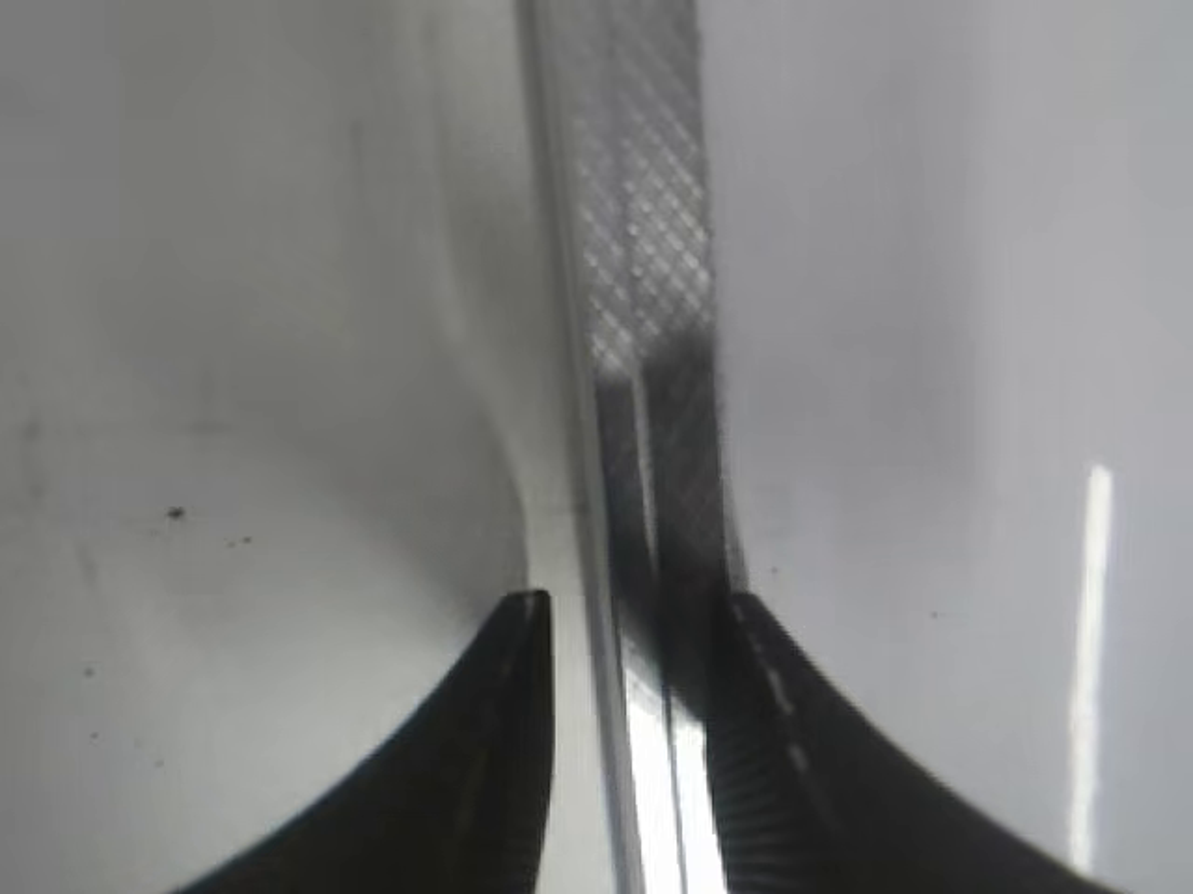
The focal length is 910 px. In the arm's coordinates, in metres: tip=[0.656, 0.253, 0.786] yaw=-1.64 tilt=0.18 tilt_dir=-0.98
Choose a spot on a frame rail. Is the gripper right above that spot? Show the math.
Frame rail: at (644, 280)
Where the gripper would land: (616, 684)
Gap right in the image ≈ 0.002 m
Gap up in the image ≈ 0.052 m
Image right, in the arm's axes = (cos(yaw), sin(yaw)) = (cos(-1.64), sin(-1.64)) = (-0.069, -0.998)
Image up, in the arm's axes = (-sin(yaw), cos(yaw)) = (0.998, -0.069)
Move = gap right · image right + gap up · image up = 0.002 · (-0.069, -0.998) + 0.052 · (0.998, -0.069) = (0.052, -0.006) m
New position = tip + move = (0.656, 0.253) + (0.052, -0.006) = (0.708, 0.247) m
Length of the move = √(0.052² + (-0.006)²) = 0.052 m
Lined up (within 0.02 m)? 0.052 ≥ 0.02, so no
